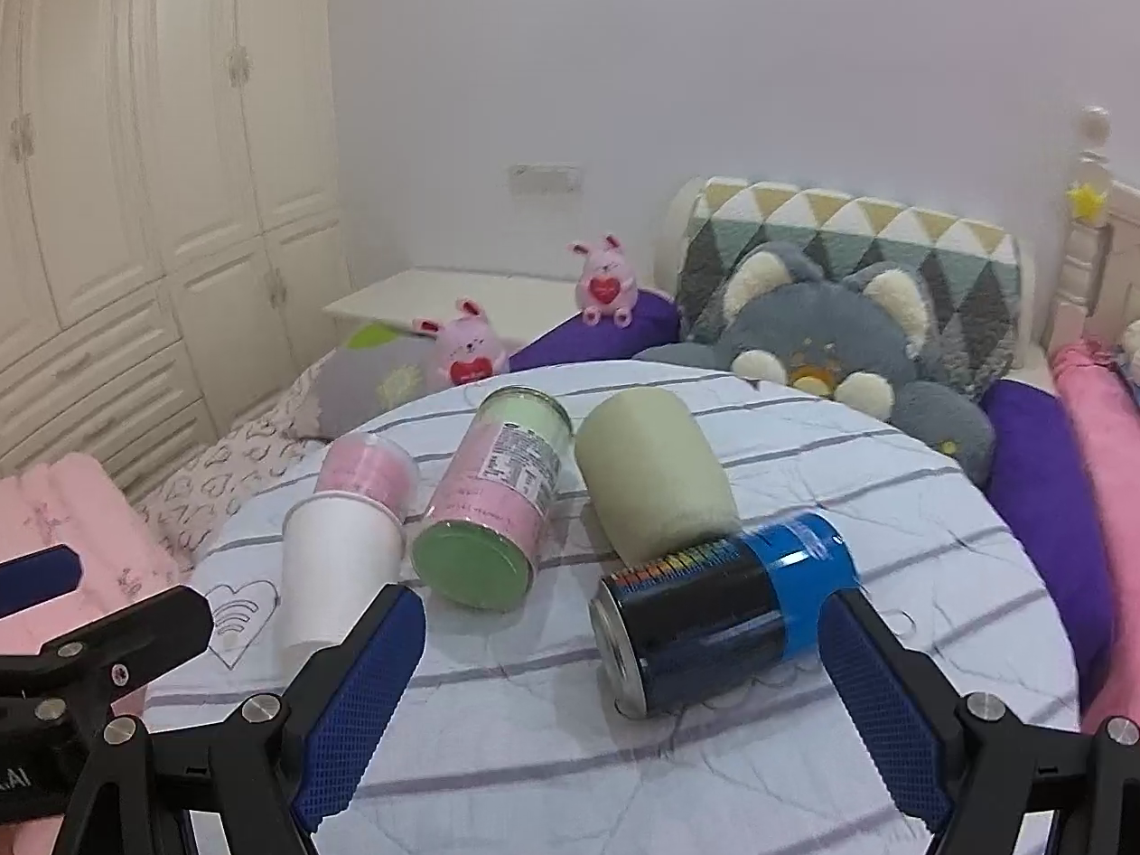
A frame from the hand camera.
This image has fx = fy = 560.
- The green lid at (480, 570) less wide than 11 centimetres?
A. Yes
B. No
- A
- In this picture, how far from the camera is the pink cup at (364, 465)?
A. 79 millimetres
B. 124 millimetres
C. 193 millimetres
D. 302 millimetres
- D
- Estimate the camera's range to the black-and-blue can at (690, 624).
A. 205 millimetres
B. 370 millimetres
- A
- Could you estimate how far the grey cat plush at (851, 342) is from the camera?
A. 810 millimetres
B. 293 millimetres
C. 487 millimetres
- A
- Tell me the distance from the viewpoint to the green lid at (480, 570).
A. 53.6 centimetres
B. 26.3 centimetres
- B
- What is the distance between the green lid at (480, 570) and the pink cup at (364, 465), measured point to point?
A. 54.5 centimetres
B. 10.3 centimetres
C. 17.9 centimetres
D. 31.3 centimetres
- B
